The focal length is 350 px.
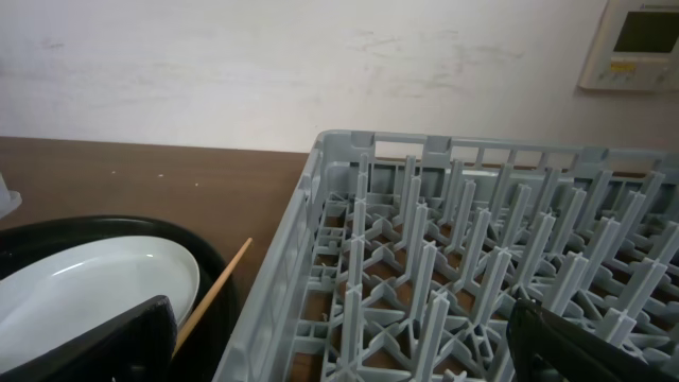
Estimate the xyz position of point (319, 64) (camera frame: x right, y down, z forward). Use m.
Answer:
(-0.027, -0.204, 0.555)

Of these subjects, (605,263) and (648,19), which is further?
(648,19)

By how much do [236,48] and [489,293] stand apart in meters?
0.51

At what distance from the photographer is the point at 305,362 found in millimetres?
262

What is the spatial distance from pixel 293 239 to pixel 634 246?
1.270 ft

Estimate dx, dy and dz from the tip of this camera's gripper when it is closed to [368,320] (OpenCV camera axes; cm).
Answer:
(2.7, 7.3, 18.9)

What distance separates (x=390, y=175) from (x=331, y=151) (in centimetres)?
8.7

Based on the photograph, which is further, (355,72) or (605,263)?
(355,72)

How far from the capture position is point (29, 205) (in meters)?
0.45

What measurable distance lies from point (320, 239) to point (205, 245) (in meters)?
0.12

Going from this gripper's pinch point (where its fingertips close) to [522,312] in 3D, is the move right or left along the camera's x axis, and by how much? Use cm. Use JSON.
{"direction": "right", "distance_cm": 4.8}

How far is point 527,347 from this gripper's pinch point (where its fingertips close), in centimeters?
4.9

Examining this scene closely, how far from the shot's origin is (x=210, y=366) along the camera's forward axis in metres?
0.25

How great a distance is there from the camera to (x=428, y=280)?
10.81 inches

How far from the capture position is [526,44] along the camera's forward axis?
1.698ft

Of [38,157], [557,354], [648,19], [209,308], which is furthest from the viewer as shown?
[38,157]

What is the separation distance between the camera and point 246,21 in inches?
21.03

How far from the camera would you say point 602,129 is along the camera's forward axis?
1.863 feet

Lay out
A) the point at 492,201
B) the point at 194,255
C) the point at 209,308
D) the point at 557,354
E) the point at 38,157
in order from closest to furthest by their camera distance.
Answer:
the point at 557,354 → the point at 209,308 → the point at 194,255 → the point at 492,201 → the point at 38,157

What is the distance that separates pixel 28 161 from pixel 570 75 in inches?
35.09

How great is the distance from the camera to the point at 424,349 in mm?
226

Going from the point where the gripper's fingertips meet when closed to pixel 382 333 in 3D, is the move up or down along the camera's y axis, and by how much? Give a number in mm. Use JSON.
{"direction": "down", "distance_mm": 76}

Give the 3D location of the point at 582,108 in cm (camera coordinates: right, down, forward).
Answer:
(40.0, -13.3, 55.4)

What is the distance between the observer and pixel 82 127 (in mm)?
642

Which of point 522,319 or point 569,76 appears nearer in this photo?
point 522,319

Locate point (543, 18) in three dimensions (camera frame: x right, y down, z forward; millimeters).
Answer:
(304, -252, 500)

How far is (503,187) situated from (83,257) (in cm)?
46.5
